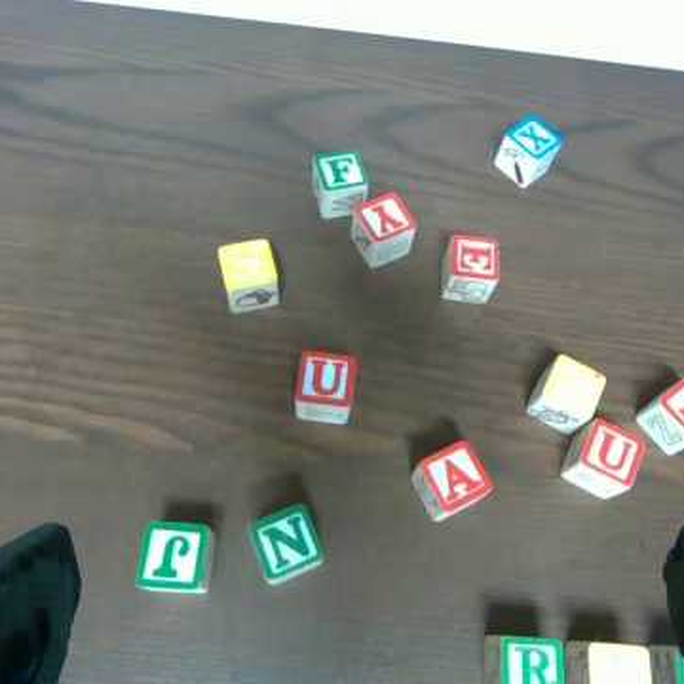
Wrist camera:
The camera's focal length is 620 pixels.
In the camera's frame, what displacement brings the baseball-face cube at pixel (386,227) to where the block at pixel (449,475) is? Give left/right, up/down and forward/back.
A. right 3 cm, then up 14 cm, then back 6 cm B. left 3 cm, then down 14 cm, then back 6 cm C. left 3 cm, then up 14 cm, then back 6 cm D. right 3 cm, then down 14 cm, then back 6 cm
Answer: D.
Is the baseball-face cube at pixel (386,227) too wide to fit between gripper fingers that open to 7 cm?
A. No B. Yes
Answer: A.
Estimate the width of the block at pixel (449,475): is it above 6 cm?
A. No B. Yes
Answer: A.
